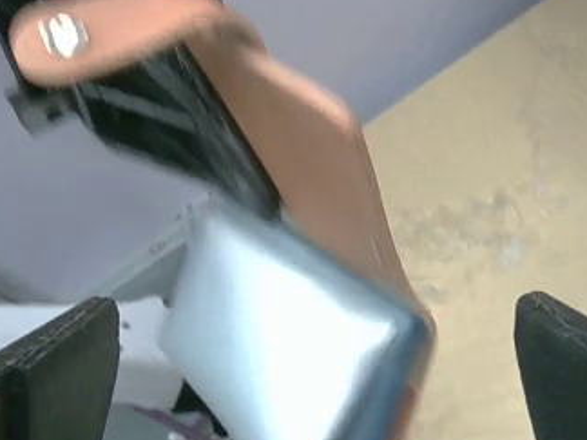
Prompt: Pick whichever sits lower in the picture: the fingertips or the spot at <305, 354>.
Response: The spot at <305, 354> is lower in the picture.

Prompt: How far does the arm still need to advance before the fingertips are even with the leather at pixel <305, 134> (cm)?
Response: Estimated 4.4 cm.

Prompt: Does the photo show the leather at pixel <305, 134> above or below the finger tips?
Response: The leather at pixel <305, 134> appears above the finger tips in the photo.

